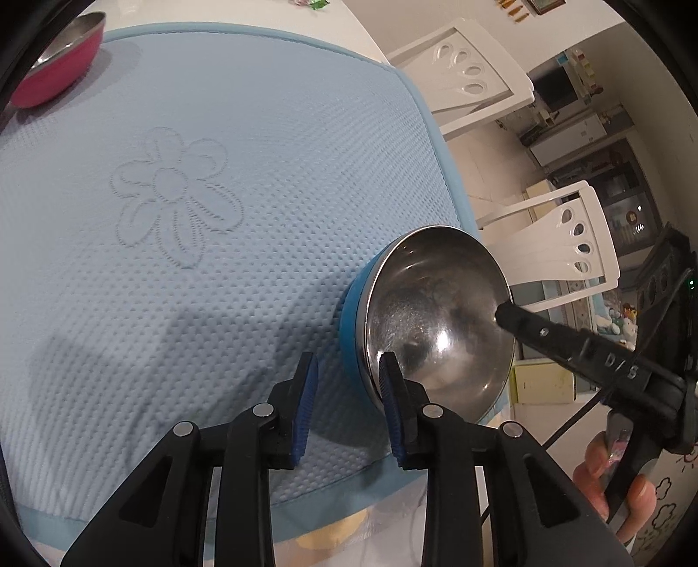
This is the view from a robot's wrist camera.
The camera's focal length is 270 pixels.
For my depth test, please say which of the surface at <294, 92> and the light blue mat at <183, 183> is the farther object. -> surface at <294, 92>
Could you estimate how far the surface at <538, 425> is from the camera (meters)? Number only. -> 1.497
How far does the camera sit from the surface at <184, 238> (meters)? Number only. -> 0.133
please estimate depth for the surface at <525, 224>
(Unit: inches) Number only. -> 93.1
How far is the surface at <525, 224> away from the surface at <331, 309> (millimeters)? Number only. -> 3021
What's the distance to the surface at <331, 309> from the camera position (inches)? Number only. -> 6.7
